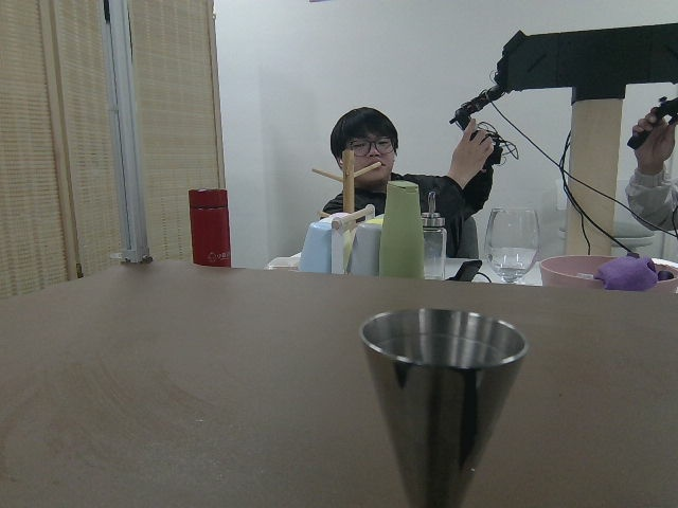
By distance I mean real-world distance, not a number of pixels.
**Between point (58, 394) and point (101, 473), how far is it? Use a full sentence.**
Point (101, 473) and point (58, 394) sit about 12.3 centimeters from each other.

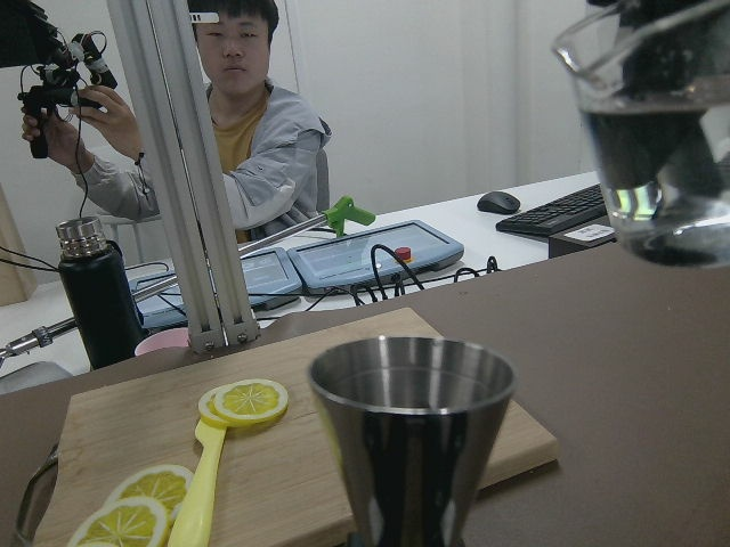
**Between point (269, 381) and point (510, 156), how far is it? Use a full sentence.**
Point (510, 156) and point (269, 381) sit about 230.1 centimeters from each other.

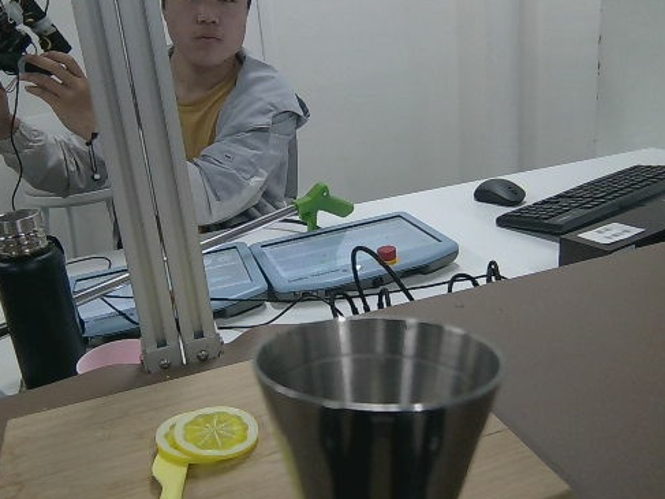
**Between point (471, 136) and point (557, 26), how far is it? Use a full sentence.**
Point (557, 26) and point (471, 136) sit about 61.3 centimeters from each other.

